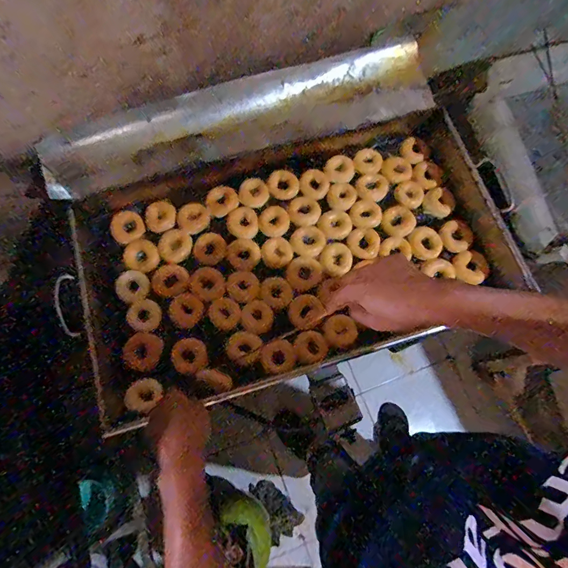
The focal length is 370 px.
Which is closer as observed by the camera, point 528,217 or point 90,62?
point 90,62

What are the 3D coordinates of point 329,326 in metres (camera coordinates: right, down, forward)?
(0.094, 0.087, 0.754)

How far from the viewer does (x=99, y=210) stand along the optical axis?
2.564 feet

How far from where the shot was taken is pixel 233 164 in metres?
0.84

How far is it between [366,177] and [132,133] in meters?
0.52

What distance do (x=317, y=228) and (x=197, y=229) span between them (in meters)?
0.27

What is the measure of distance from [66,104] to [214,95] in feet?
0.92

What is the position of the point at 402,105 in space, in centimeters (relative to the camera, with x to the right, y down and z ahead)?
(27.1, -40.7, 84.6)

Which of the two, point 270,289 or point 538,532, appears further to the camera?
point 270,289

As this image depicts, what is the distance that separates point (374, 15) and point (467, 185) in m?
0.39

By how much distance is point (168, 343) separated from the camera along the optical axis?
0.75 m

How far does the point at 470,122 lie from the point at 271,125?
42.4 centimetres

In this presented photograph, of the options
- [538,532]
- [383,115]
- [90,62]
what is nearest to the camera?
[538,532]

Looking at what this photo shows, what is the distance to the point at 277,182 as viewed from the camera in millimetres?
867

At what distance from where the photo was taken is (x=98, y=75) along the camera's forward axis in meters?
0.69

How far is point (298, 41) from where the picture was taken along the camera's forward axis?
29.09 inches

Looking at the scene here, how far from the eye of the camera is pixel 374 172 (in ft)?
2.85

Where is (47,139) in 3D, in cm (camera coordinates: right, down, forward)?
(-45.2, -27.5, 70.6)

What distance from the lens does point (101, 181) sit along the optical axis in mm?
776

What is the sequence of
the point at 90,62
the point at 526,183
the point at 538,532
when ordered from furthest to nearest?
the point at 526,183, the point at 90,62, the point at 538,532

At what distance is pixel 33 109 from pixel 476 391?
900 mm

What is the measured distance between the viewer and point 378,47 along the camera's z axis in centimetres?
79.2
